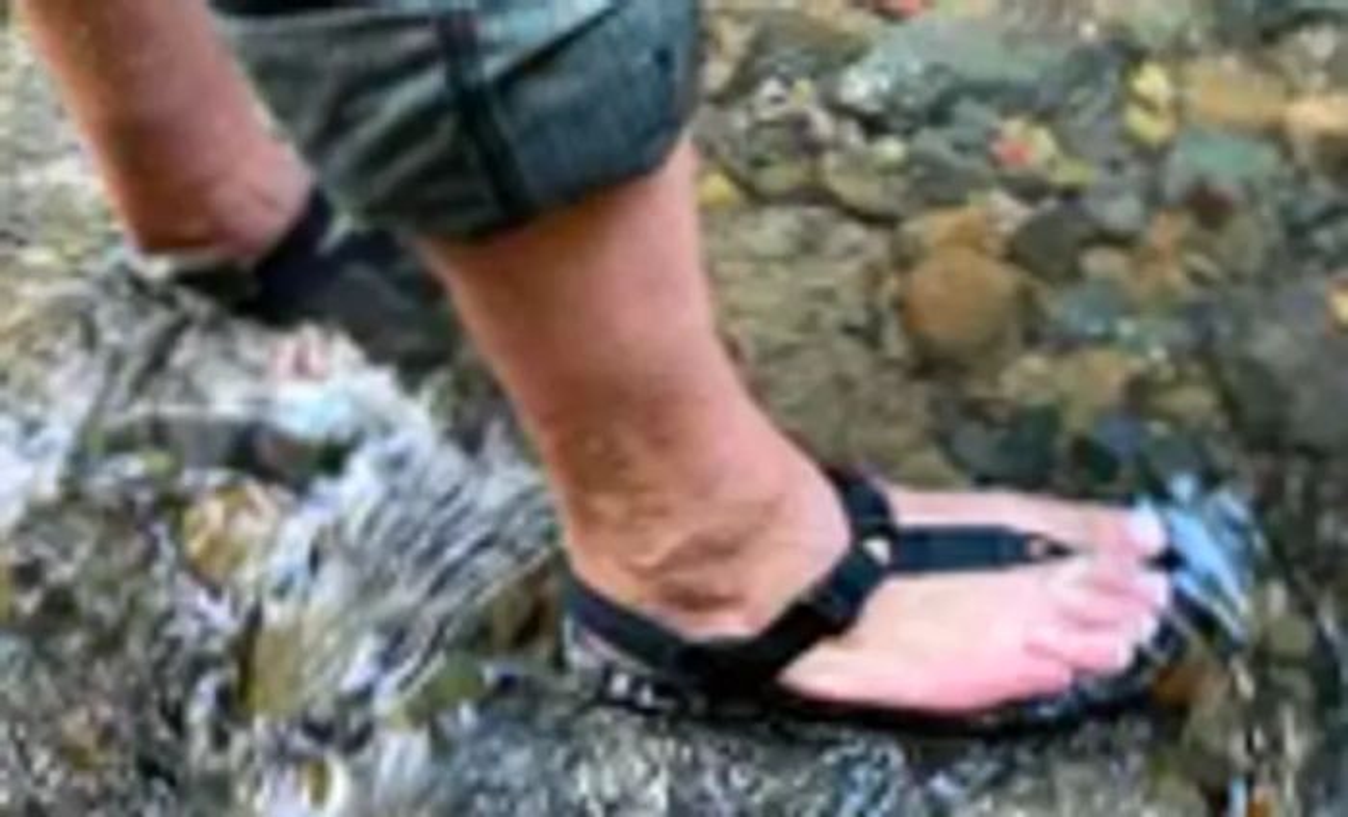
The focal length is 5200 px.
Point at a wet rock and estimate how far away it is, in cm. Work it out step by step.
Location: (948, 68)
Edges: (838, 85), (1071, 49)
Size in the image = sqrt((1071 - 838)**2 + (85 - 49)**2) = 236 px
True size ~ 10.8 cm
Depth = focal length * true size / size in the image = 5200 * 10.8 / 236 = 238.0 cm
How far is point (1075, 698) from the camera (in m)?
2.018
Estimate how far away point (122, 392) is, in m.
2.244
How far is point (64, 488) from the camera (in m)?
2.202
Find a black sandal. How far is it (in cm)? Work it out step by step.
Location: (888, 552)
Edges: (576, 661), (1252, 575)
Size in the image = sqrt((1252 - 576)**2 + (661 - 575)**2) = 681 px
True size ~ 26.7 cm
Depth = focal length * true size / size in the image = 5200 * 26.7 / 681 = 203.9 cm
